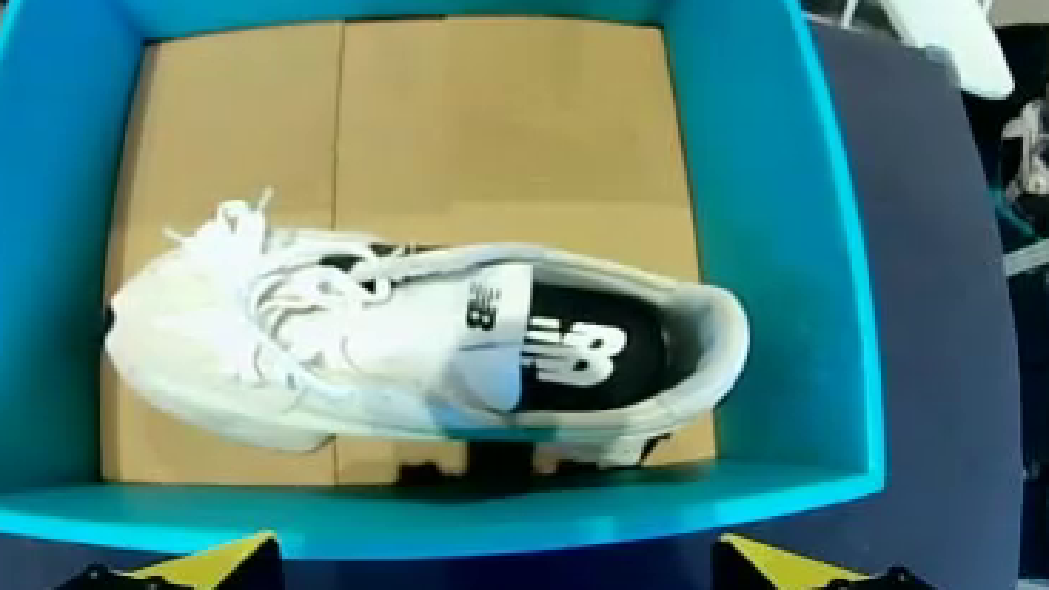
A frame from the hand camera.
how wide the white sneaker at pixel (292,340) is?
Answer: Approx. 7.1 cm
Could you estimate how far the white sneaker at pixel (292,340) is from the camera?
Answer: Approx. 22.4 cm
